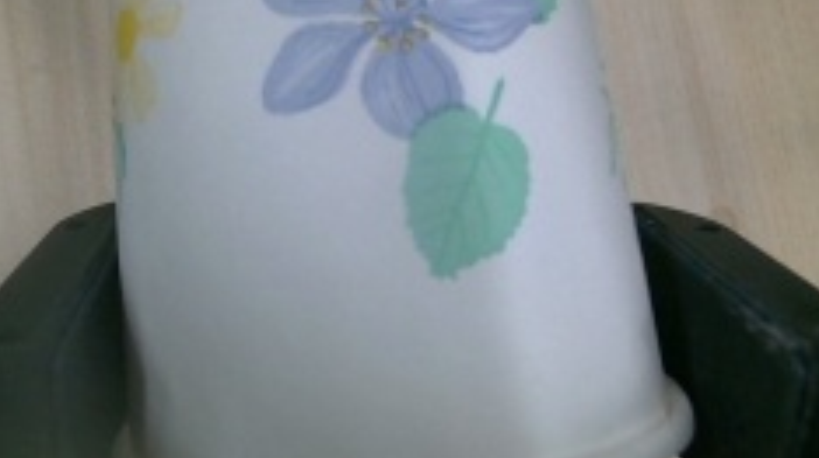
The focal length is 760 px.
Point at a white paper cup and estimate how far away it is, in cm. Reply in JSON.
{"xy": [400, 379], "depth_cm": 5.3}
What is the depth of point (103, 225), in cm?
8.4
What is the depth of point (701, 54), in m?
0.151
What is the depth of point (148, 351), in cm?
6.2
